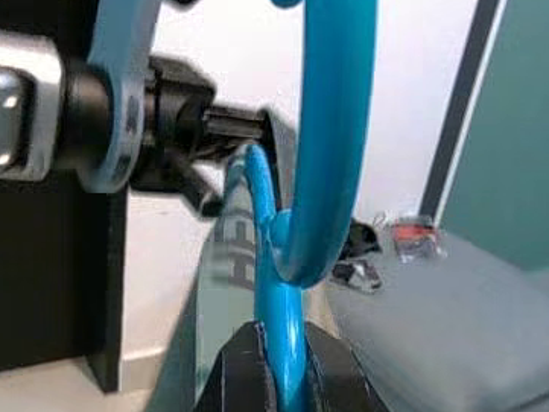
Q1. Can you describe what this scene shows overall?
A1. A glossy blue curved object is seen very close up, with dark gripper fingers around its lower end. Black and metallic hardware is at the upper left, and a grey padded-looking surface with a few small items on it is to the right. Behind them are a pale wall, a dark upright strip and a green panel.

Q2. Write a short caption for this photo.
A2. Close-up of a gripper at a curved blue object

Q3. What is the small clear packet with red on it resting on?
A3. The grey surface

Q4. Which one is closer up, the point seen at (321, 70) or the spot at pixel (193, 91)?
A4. point seen at (321, 70)

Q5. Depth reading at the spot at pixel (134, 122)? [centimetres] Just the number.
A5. 30.8

